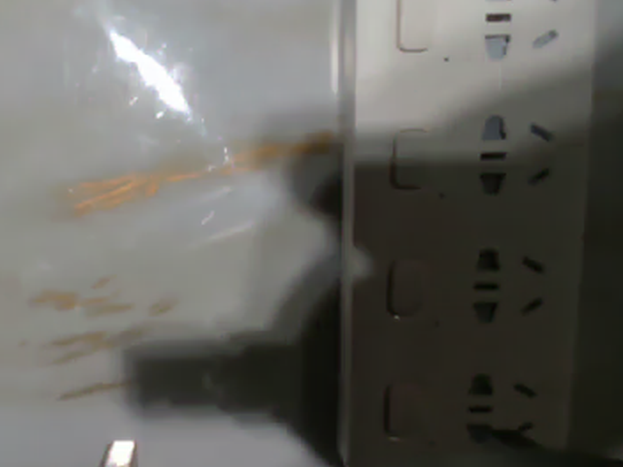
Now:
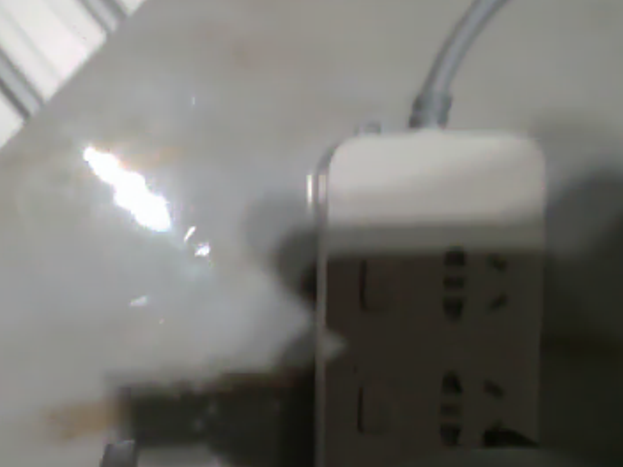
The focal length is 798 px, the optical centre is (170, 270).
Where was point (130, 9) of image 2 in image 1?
out of view
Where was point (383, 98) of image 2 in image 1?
out of view
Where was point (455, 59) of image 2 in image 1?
out of view
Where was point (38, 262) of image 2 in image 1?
[34, 30]
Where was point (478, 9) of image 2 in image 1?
out of view
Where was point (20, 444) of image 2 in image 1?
[26, 229]
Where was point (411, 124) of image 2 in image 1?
out of view
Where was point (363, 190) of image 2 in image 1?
out of view
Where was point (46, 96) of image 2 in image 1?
out of view
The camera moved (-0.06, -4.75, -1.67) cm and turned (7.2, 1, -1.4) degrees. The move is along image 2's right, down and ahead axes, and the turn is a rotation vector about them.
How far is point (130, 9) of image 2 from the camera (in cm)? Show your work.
In image 1: out of view, so can't triangulate
Depth ≈ 30.6 cm
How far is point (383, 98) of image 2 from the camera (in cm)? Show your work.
In image 1: out of view, so can't triangulate
Depth ≈ 30.4 cm
